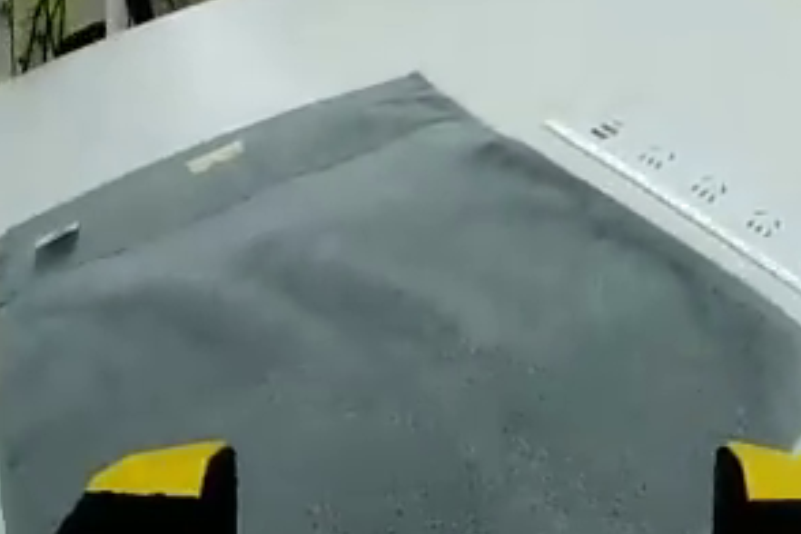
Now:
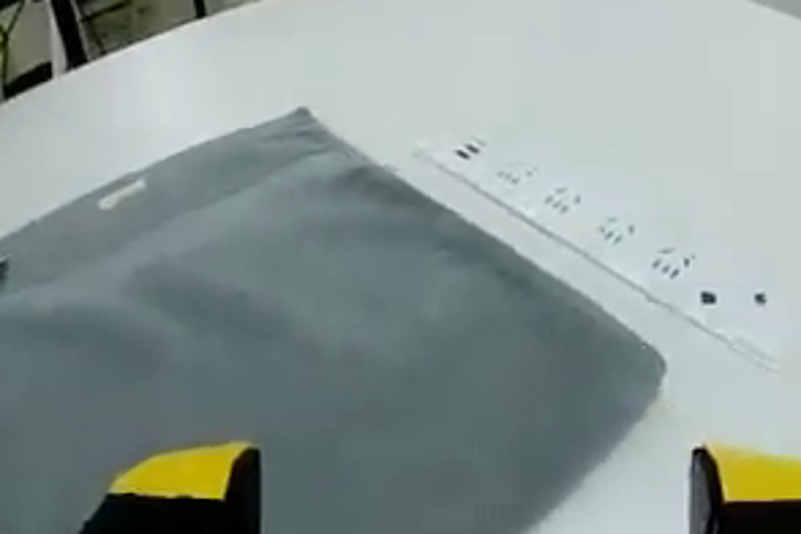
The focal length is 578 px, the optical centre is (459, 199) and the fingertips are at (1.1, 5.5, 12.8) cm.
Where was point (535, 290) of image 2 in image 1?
[701, 282]
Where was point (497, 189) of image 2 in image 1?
[640, 173]
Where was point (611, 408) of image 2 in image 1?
[784, 413]
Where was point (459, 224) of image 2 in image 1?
[613, 207]
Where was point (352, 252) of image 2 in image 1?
[494, 231]
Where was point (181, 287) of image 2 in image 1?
[289, 264]
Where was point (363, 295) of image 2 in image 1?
[511, 279]
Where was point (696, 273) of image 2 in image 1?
out of view
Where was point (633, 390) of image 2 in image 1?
out of view
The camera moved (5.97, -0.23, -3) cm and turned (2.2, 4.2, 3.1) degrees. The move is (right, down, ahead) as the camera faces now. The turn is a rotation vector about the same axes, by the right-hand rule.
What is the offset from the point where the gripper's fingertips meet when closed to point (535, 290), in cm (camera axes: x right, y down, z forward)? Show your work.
In image 1: (701, 282)
Lens distortion: too large to triangulate
Depth ≈ 31.0 cm
Right of the camera = (x − centre x) × depth ÷ focal length = (535 − 459) × 31.0 ÷ 578 = 4.1 cm
Down from the camera = (y − centre y) × depth ÷ focal length = (290 − 199) × 31.0 ÷ 578 = 4.9 cm
From the fingertips = (right, down, depth) − fingertips = (4.1, 4.9, 31.0) − (1.1, 5.5, 12.8) = (3.0, -0.6, 18.2) cm
Between the fingers? no
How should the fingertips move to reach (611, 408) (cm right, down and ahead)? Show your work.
In image 1: (784, 413)
Lens distortion: too large to triangulate
Depth ≈ 24.8 cm
Right of the camera ≈ 7.0 cm
Down from the camera ≈ 9.7 cm
From the fingertips = (right, down, depth) − fingertips = (7.0, 9.7, 24.8) − (1.1, 5.5, 12.8) = (5.9, 4.2, 12.0) cm
Between the fingers? no
